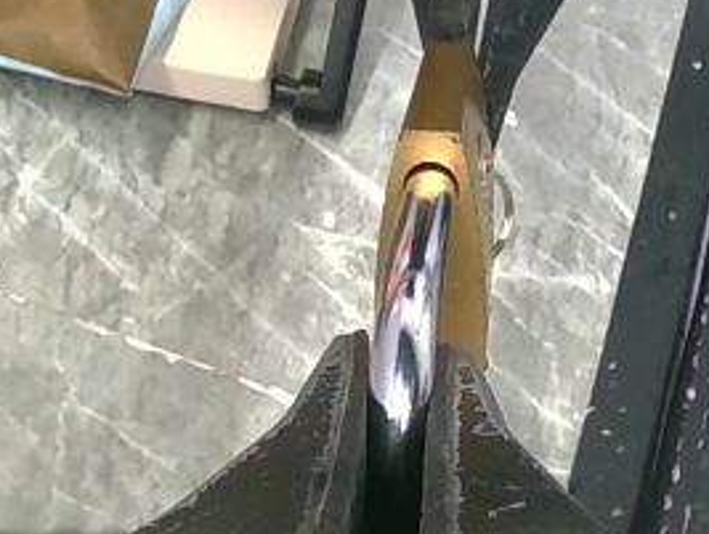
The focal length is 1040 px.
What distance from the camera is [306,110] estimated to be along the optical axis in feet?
1.551

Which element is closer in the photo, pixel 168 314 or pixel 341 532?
pixel 341 532

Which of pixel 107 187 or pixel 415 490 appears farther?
pixel 107 187

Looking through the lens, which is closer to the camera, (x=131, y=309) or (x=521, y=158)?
(x=131, y=309)

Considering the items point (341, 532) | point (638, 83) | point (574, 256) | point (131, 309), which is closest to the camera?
point (341, 532)

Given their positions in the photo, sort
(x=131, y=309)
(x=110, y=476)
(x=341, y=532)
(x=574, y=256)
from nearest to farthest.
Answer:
(x=341, y=532), (x=110, y=476), (x=131, y=309), (x=574, y=256)

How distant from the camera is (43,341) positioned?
1.412 ft

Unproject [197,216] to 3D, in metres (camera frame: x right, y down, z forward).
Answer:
(-0.067, -0.022, 0.463)

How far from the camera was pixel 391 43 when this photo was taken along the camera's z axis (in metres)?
0.518

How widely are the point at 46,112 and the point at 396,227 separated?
1.211ft

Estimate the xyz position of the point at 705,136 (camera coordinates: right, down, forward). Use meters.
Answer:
(0.179, -0.067, 0.516)

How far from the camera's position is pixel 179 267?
0.451 meters

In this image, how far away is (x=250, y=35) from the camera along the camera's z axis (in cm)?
46.8

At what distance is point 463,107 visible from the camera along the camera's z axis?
16.6 cm

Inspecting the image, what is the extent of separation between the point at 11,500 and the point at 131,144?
16.3cm

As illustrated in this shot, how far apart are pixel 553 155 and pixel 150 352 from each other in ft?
0.687

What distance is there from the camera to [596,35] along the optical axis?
1.755 ft

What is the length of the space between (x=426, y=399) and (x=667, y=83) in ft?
1.471

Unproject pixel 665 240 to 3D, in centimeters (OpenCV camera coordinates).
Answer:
(14.9, -1.3, 48.6)

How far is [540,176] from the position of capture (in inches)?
19.31

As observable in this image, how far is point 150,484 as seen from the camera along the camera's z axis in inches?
16.07

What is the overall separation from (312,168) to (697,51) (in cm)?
22.3

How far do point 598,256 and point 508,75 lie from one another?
0.938ft
